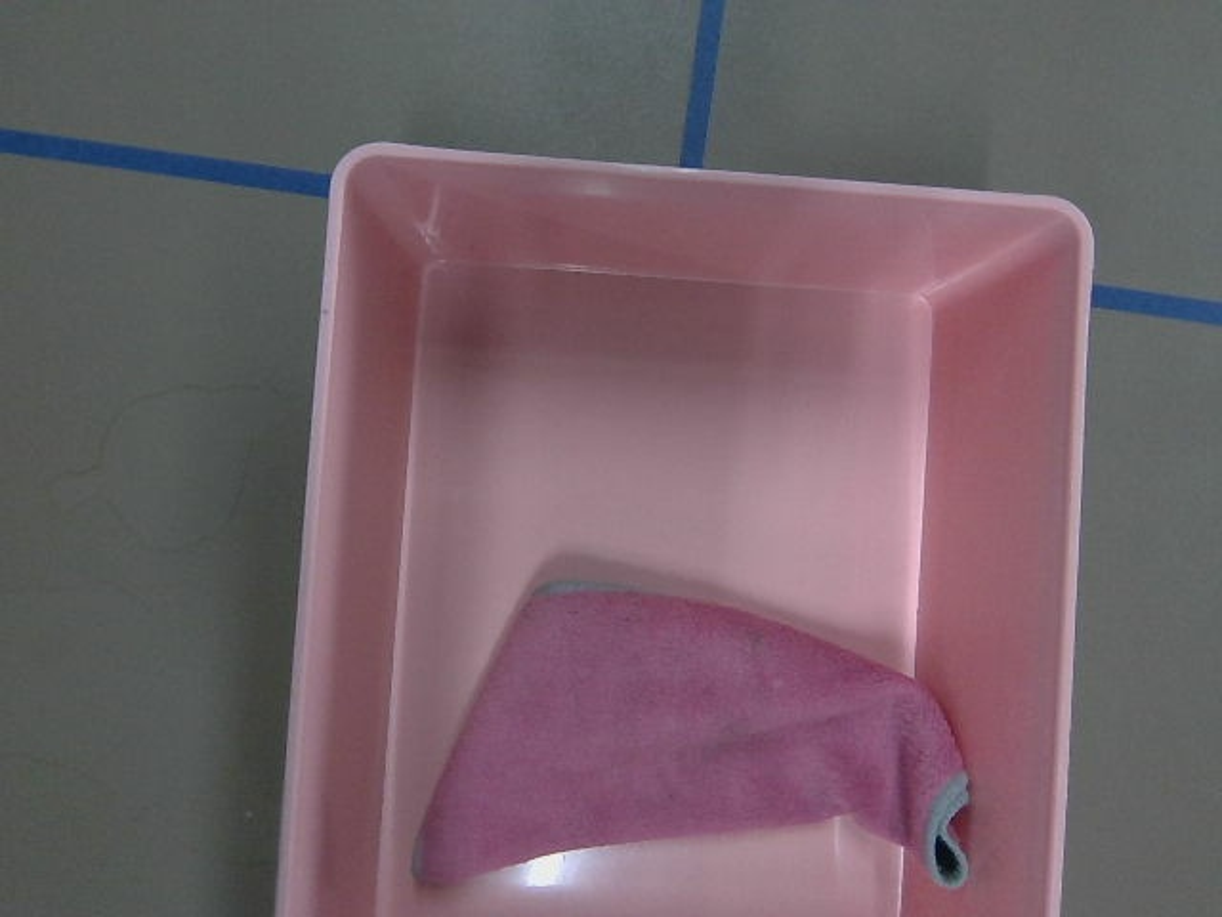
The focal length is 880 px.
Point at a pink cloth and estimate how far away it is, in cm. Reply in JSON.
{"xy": [638, 715], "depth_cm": 35.8}
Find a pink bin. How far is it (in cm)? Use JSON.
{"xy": [787, 400], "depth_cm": 38.1}
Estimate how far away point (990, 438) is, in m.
0.334
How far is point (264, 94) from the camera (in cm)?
37.8
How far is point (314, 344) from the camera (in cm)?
37.6
